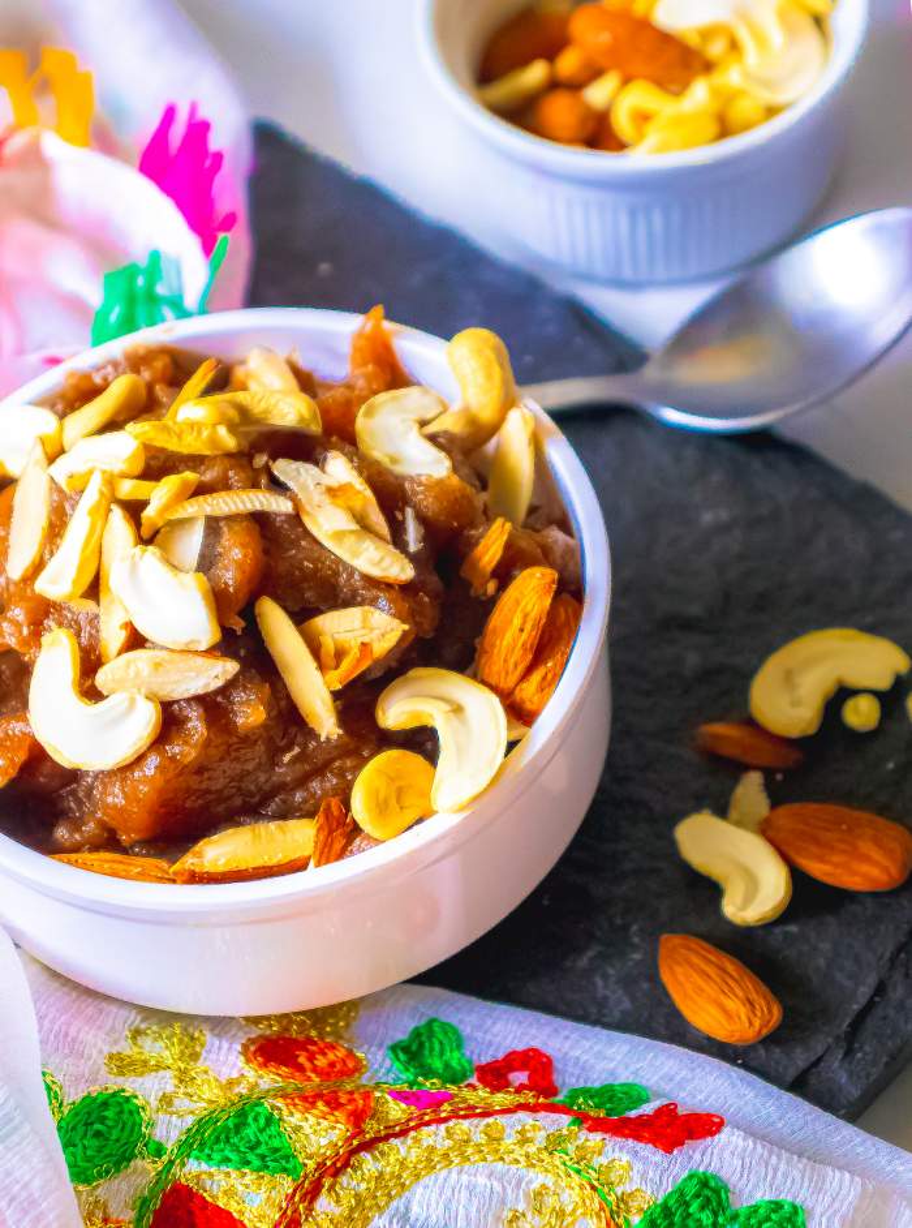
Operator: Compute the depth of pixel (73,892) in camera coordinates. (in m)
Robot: About 0.361 meters.
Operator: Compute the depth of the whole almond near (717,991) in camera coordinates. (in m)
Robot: About 0.399 meters.
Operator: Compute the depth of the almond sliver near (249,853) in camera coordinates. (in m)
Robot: About 0.363 meters.
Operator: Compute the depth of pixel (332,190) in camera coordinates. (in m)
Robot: About 0.514 meters.
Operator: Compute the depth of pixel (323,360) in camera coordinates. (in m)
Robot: About 0.414 meters.
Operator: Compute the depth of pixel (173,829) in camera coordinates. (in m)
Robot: About 0.370 meters.
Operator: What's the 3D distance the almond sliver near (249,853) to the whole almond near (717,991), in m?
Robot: About 0.083 meters.
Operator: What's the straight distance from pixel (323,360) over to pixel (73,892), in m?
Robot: About 0.102 meters.
